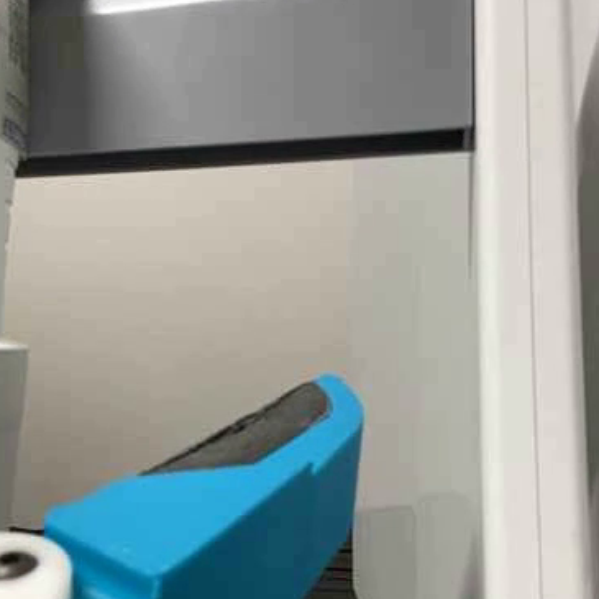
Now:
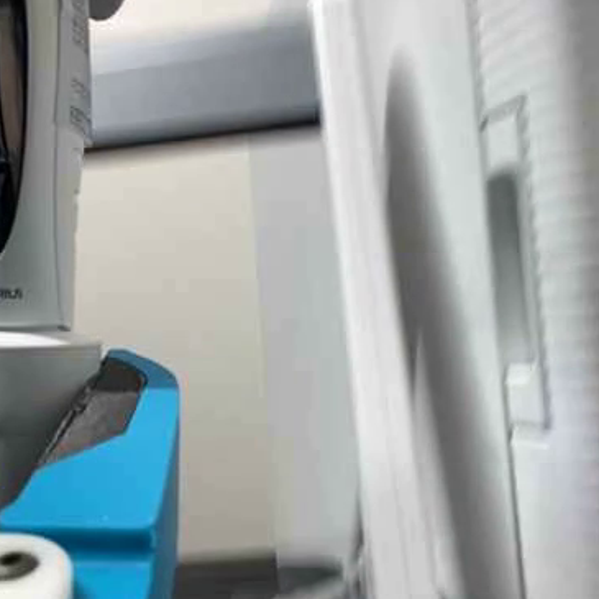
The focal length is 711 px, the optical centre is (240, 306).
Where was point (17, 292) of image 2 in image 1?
moved
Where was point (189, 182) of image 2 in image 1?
hidden
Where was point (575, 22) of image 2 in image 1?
out of view
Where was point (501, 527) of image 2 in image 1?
out of view
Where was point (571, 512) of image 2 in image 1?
out of view
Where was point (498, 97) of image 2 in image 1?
out of view
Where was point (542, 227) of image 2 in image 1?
out of view
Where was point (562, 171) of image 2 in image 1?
out of view
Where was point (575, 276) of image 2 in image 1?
out of view
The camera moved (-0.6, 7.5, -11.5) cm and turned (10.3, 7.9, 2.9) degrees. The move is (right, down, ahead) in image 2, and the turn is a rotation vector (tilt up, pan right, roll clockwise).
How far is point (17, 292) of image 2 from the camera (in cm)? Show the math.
Same point in image 1: it moved, so can't triangulate
Depth ≈ 11.9 cm
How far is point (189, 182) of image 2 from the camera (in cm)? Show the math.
Same point in image 1: hidden, so can't triangulate
Depth ≈ 91.9 cm
